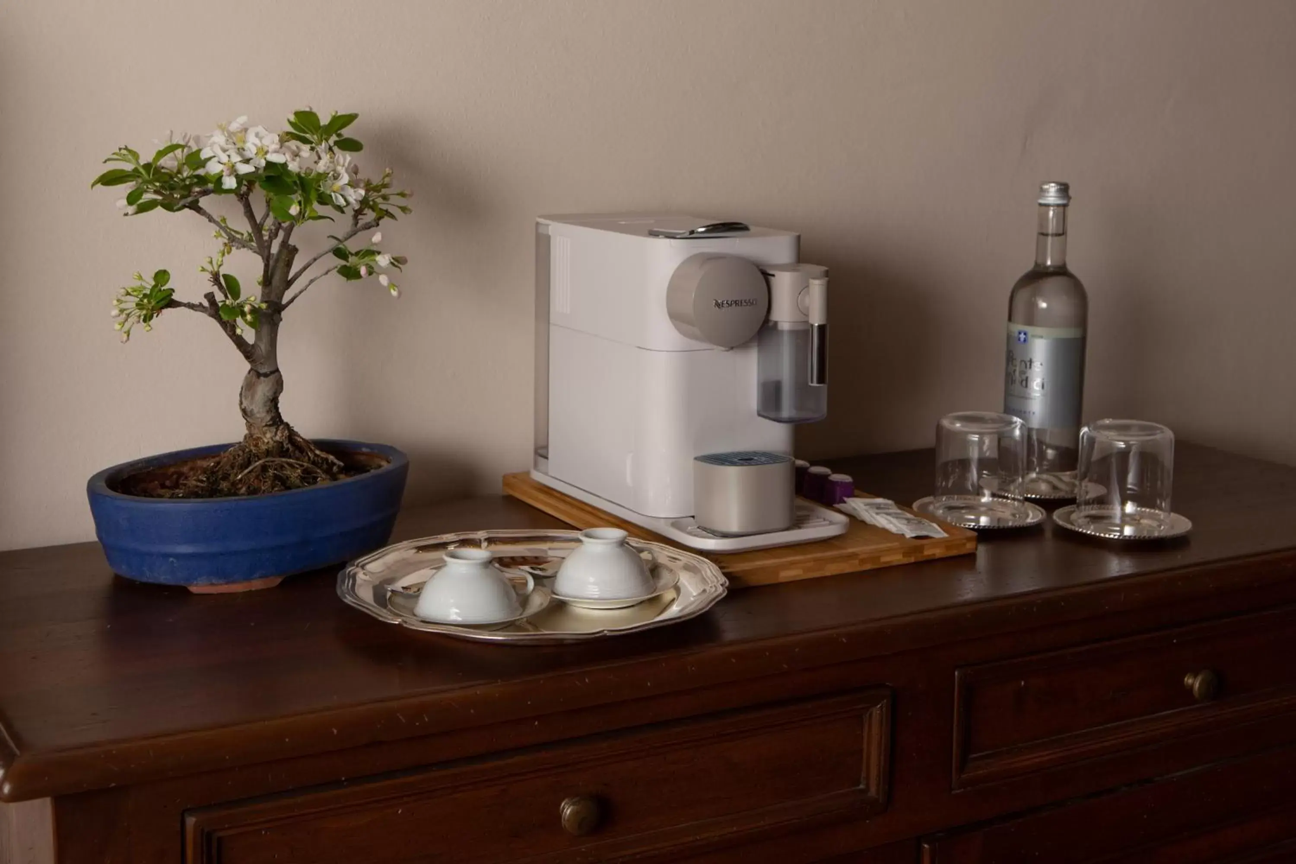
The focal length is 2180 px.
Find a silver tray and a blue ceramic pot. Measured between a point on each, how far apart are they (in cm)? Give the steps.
Silver tray: pixel (535, 553), depth ~ 185.8 cm
Blue ceramic pot: pixel (244, 523), depth ~ 176.6 cm
Offset in the image plane ~ 23.3 cm
Depth offset = 185.8 - 176.6 = 9.2 cm
Total distance = sqrt(offset in the image plane**2 + depth offset**2) = sqrt(23.3**2 + 9.2**2) = 25.1 cm
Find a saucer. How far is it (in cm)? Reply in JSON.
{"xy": [1128, 531], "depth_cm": 196.8}
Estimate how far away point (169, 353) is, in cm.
197.6
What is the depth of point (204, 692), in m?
1.575
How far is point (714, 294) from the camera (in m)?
1.829
